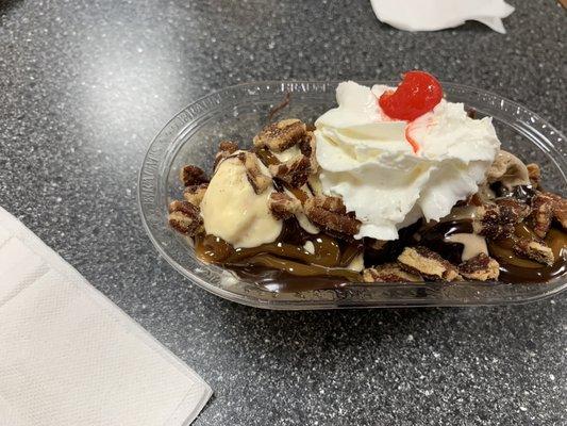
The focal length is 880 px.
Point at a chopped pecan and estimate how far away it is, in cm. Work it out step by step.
Position in the image: (428, 264)
Opposite edges: (400, 255), (461, 277)
Size in pixels = √((461 - 400)² + (277 - 255)²) = 65 px
Real size ≈ 2.3 cm
Distance = focal length · real size / size in pixels = 880 · 2.3 / 65 = 31.1 cm
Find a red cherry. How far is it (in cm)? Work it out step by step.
Position in the image: (412, 96)
Opposite edges: (382, 110), (439, 83)
Size in pixels = √((439 - 382)² + (110 - 83)²) = 63 px
Real size ≈ 2.2 cm
Distance = focal length · real size / size in pixels = 880 · 2.2 / 63 = 30.7 cm
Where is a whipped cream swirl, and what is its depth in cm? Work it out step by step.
Position in the image: (394, 162)
Opposite edges: (317, 153), (489, 164)
Size in pixels = √((489 - 317)² + (164 - 153)²) = 172 px
Real size ≈ 6.1 cm
Distance = focal length · real size / size in pixels = 880 · 6.1 / 172 = 31.2 cm
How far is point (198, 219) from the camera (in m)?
0.32
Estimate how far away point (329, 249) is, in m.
0.32
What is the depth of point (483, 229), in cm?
32.4
